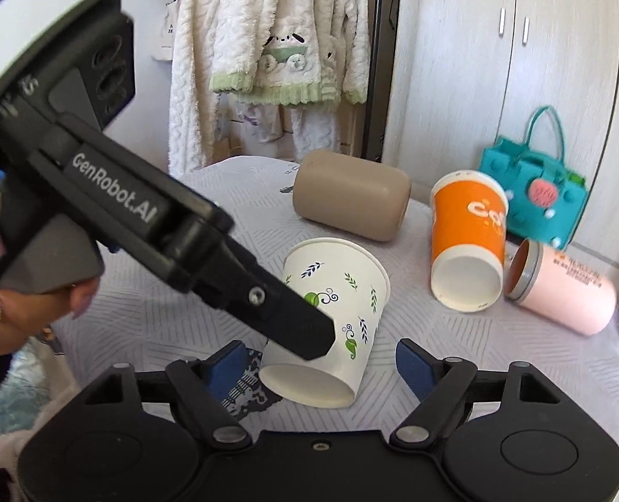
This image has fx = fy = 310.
point (x=441, y=161) camera range = 0.881 m
shallower of point (x=309, y=342) and point (x=490, y=224) = point (x=309, y=342)
depth at point (x=418, y=152) = 0.911 m
deeper object, point (x=573, y=369) vs point (x=117, y=160) = point (x=573, y=369)
camera depth of point (x=509, y=271) = 0.255 m
range point (x=117, y=160) to point (x=490, y=224) = 0.254 m
